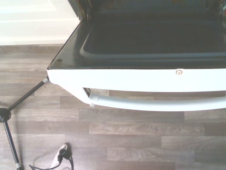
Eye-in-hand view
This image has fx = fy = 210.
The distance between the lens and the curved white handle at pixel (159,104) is 0.46 metres.
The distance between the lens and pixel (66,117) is 1.11 metres.
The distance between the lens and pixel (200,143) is 1.08 metres.
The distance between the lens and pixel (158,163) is 1.08 metres.
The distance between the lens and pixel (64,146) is 1.09 metres.
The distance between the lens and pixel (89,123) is 1.10 metres.
